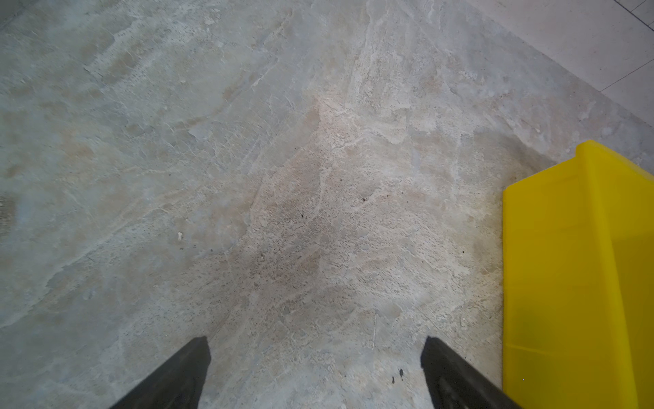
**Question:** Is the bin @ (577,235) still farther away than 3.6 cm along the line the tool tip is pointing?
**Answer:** yes

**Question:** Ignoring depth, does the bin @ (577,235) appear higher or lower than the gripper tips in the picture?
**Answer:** higher

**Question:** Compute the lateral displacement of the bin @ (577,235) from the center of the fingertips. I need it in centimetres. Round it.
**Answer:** right: 20 cm

